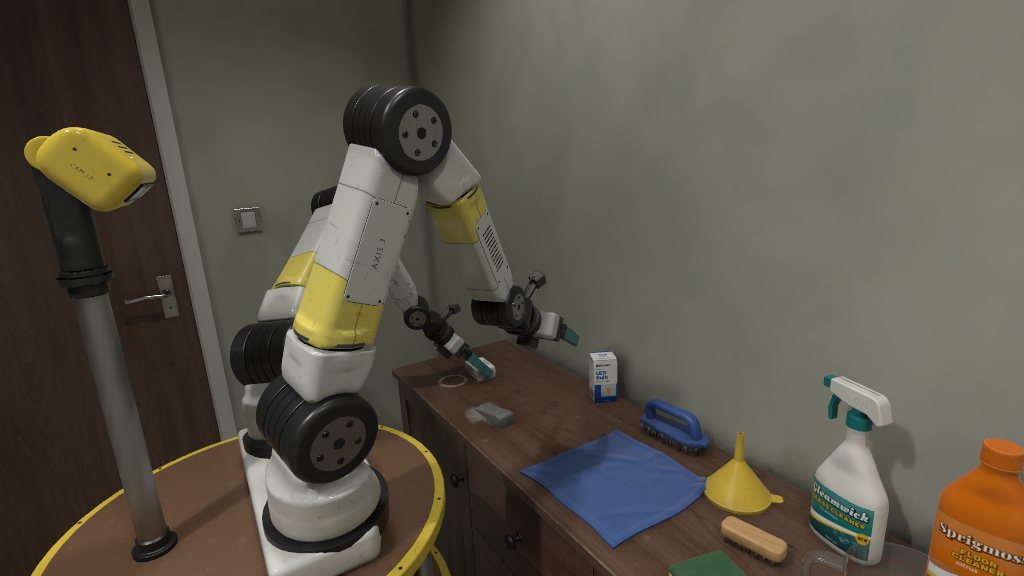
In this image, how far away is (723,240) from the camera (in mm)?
1015

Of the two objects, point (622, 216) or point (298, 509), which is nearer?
point (298, 509)

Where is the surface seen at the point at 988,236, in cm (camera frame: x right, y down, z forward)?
(62.7, -6.8, 67.6)

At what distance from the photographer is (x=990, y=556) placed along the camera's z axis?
2.074 ft

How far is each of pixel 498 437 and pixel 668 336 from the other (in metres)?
0.45

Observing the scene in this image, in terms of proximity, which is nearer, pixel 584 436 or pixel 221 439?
pixel 584 436

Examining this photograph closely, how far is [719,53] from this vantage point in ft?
3.13

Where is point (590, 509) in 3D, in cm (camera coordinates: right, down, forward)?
(14.0, 39.6, 91.9)

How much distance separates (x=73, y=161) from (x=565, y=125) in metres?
1.05

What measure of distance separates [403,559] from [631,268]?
2.666ft

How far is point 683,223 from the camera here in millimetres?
1090

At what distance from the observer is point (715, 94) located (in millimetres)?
974

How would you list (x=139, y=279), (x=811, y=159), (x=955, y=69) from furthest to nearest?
1. (x=139, y=279)
2. (x=811, y=159)
3. (x=955, y=69)

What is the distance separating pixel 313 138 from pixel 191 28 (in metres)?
0.49

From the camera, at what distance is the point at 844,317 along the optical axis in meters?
0.85

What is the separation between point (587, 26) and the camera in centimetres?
122.8

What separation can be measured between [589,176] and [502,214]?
460 mm

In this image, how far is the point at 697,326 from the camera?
43.54 inches

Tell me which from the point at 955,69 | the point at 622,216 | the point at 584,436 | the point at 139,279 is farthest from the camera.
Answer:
the point at 139,279

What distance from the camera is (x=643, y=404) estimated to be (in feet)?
4.24

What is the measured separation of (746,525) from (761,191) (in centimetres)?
57.0

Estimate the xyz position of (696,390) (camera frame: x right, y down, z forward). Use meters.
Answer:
(0.409, 0.227, 1.139)

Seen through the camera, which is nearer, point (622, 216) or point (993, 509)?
point (993, 509)
